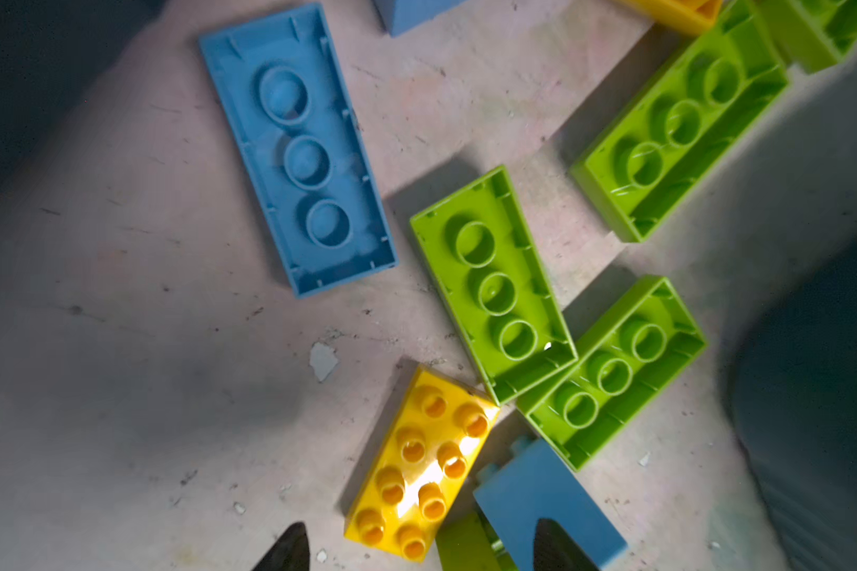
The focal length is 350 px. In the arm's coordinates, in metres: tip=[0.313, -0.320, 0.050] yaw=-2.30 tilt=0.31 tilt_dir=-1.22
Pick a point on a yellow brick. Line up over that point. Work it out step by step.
Yellow brick: at (419, 464)
Going straight down, the gripper lands at: (405, 471)
Offset right in the image ≈ 0.006 m
Offset up in the image ≈ 0.001 m
Image right, in the arm's axes = (cos(yaw), sin(yaw)) = (cos(-2.30), sin(-2.30)) = (-0.666, -0.746)
Image up, in the arm's axes = (-sin(yaw), cos(yaw)) = (0.746, -0.666)
Move = offset right * image right + offset up * image up = 0.006 * (-0.666, -0.746) + 0.001 * (0.746, -0.666) = (-0.003, -0.005) m
New position = tip + move = (0.313, -0.320) + (-0.003, -0.005) = (0.310, -0.325) m
Length of the move = sqrt((-0.003)^2 + (-0.005)^2) = 0.006 m
Lined up to begin with (within 0.02 m)? 0.006 < 0.02, so yes
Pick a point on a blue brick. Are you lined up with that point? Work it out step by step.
Blue brick: at (540, 495)
Going straight down, the gripper lands at: (405, 471)
Offset right in the image ≈ 0.044 m
Offset up in the image ≈ -0.006 m
Image right, in the arm's axes = (cos(yaw), sin(yaw)) = (cos(-2.30), sin(-2.30)) = (-0.666, -0.746)
Image up, in the arm's axes = (-sin(yaw), cos(yaw)) = (0.746, -0.666)
Move = offset right * image right + offset up * image up = 0.044 * (-0.666, -0.746) + (-0.006) * (0.746, -0.666) = (-0.034, -0.029) m
New position = tip + move = (0.313, -0.320) + (-0.034, -0.029) = (0.279, -0.349) m
Length of the move = sqrt((-0.034)^2 + (-0.029)^2) = 0.045 m
Lined up (within 0.02 m)? 0.045 >= 0.02, so no
